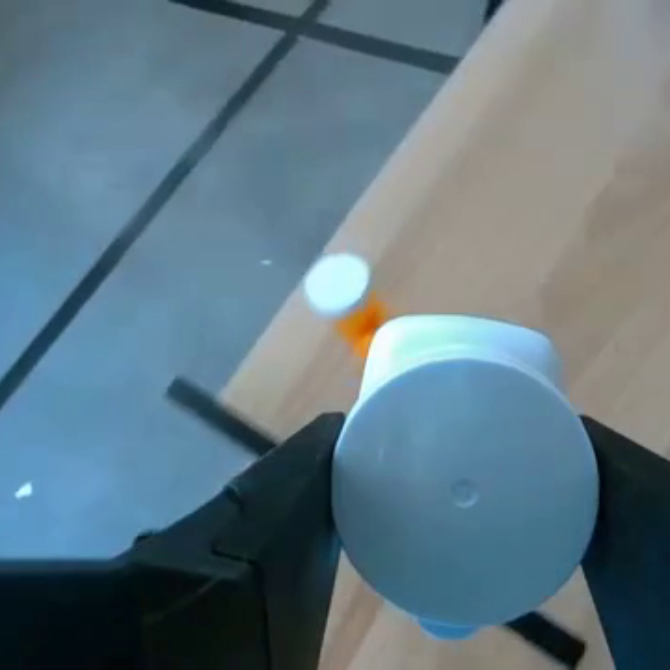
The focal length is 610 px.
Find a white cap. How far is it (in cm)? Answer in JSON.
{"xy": [337, 276], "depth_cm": 24.2}
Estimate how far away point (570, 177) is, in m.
0.309
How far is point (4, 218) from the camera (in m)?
1.945
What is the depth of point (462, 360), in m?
0.084
